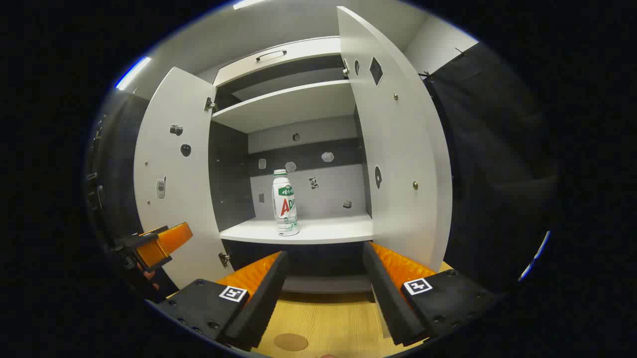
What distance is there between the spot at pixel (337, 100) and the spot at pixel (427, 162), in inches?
17.7 in.

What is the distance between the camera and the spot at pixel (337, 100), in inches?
17.9 in.

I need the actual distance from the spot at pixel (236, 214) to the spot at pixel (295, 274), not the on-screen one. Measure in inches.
13.8 in.

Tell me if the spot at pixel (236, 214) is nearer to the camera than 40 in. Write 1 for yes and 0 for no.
1

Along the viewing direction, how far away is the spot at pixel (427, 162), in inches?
4.3 in.

